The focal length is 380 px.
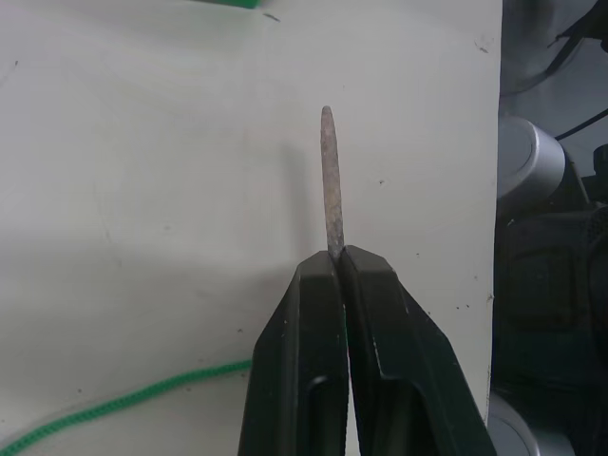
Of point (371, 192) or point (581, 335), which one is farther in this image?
point (581, 335)

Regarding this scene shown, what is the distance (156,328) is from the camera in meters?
0.097

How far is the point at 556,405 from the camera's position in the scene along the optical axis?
0.804 ft

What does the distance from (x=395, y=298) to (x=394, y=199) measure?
65mm

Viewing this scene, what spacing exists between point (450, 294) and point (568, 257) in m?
0.171

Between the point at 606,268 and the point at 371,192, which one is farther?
the point at 606,268

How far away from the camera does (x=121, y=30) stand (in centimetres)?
11.6

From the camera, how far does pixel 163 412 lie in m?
0.091

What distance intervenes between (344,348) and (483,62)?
155mm

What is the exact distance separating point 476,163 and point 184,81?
110mm

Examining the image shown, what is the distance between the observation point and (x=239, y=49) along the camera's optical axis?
12.8 cm

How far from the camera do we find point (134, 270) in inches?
3.92

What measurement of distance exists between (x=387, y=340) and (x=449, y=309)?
0.071 metres

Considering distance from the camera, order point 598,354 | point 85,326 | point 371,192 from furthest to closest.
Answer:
point 598,354 → point 371,192 → point 85,326

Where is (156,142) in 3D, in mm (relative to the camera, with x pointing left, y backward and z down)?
(43, -110, -25)

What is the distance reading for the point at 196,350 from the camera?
0.322 feet

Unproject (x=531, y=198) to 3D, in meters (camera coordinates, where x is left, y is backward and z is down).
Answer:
(-0.181, -0.293, -0.023)

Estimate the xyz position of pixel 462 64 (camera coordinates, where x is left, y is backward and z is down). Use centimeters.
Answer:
(-6.8, -15.9, -7.0)

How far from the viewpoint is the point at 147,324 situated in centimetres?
9.7

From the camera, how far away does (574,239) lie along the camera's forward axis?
9.73 inches

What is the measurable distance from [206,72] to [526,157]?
26.7 centimetres

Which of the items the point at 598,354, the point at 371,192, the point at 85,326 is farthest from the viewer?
the point at 598,354

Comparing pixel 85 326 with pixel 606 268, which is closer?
pixel 85 326
